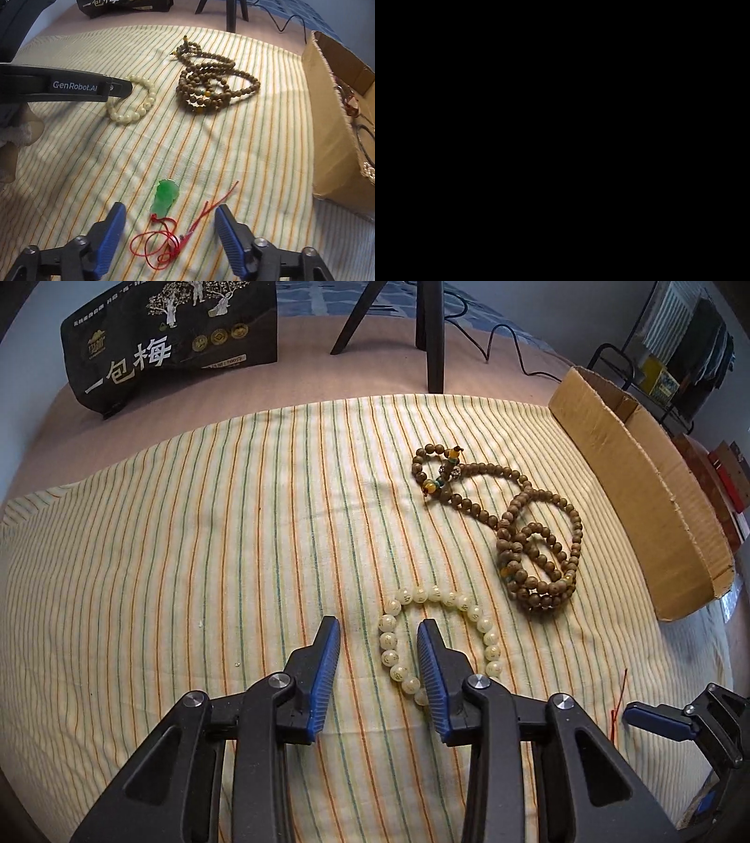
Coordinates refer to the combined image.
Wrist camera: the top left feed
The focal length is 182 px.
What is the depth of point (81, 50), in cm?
24.5
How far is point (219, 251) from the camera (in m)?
0.113
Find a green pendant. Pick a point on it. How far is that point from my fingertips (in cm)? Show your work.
Where the fingertips would meet: pixel (169, 207), depth ≈ 12.9 cm
Green pendant: pixel (165, 195), depth ≈ 13.3 cm
Forward = object depth - fingertip depth = 13.3 - 12.9 = 0.4 cm
Right of the fingertips ≈ -0.3 cm
Down from the fingertips ≈ -0.8 cm
Distance = sqrt(forward^2 + right^2 + down^2) = sqrt(0.4^2 + (-0.3)^2 + (-0.8)^2) = 0.9 cm
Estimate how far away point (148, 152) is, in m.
0.150
